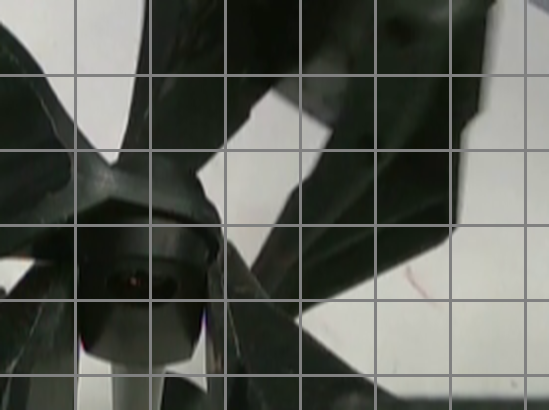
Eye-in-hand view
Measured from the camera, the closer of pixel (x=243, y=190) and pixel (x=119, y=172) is pixel (x=119, y=172).
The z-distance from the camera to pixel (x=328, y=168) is 7.7 in.
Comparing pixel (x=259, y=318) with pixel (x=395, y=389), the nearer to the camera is pixel (x=259, y=318).
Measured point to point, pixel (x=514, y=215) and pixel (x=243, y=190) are 8.3 in apart.
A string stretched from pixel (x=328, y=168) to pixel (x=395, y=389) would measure 12.4 in.
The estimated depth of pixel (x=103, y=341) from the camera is 5.1 in.
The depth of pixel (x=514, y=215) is 23.2 in.
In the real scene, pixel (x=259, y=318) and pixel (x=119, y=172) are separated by 1.3 in, point to point.
